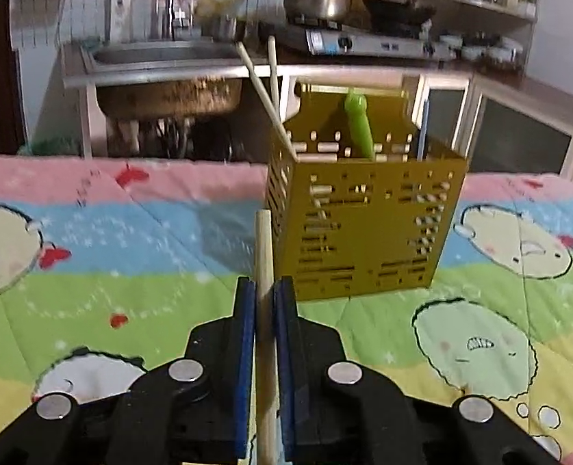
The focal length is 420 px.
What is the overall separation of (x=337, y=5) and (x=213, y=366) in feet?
4.77

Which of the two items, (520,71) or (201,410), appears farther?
(520,71)

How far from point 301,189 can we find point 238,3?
4.768ft

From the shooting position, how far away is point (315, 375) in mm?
85

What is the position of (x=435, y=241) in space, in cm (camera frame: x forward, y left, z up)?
(35.8, -13.1, -1.0)

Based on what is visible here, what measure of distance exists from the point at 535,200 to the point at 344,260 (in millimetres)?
374

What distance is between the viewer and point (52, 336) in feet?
0.90

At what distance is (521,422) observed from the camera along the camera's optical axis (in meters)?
0.26

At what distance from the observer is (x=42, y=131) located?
1.40m

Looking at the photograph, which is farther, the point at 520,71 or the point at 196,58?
the point at 520,71

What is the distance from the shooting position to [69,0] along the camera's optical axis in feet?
3.88

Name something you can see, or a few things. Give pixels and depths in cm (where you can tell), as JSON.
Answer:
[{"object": "green-handled utensil", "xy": [360, 124], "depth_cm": 34.0}, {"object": "pale wooden chopstick", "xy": [265, 435], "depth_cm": 10.5}, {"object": "thin blue stick", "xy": [424, 128]}]

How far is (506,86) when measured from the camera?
1.45 m

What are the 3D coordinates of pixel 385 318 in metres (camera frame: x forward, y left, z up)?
(0.339, -0.081, -0.072)

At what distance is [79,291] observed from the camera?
317 millimetres

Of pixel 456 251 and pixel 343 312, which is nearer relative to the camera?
pixel 343 312

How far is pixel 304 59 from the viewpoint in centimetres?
121.8

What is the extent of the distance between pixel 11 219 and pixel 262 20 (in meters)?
1.31
